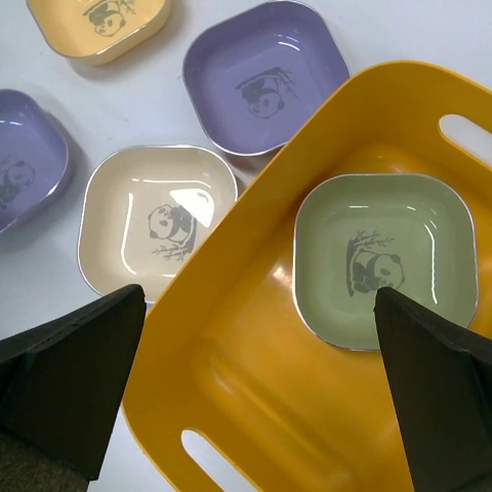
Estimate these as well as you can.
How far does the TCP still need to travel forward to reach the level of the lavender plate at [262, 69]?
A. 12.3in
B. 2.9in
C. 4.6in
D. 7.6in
A
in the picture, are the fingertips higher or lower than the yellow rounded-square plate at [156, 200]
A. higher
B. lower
B
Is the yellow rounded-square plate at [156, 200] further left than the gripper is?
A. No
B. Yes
B
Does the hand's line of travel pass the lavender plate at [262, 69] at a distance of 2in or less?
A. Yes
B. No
B
